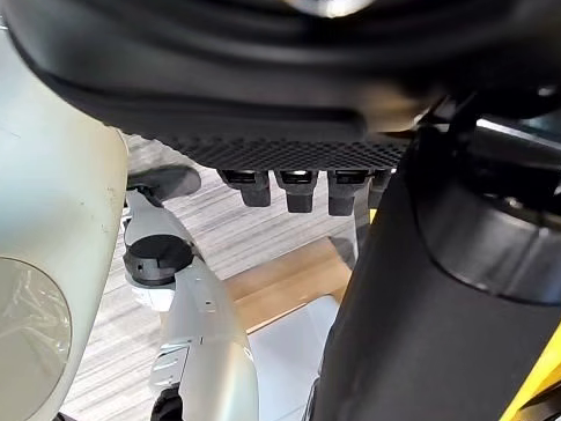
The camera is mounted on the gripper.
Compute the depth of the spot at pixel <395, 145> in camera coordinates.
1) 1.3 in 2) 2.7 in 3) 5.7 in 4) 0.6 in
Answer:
2)
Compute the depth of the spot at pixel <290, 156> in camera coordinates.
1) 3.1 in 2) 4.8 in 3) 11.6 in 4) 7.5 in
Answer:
1)
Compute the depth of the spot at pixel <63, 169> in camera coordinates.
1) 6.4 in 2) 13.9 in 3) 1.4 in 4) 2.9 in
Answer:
1)
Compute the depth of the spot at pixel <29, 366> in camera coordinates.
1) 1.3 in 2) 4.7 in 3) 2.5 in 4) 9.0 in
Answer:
2)
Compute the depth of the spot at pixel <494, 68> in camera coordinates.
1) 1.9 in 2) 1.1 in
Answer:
1)
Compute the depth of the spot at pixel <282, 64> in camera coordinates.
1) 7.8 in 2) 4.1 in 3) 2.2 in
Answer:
3)
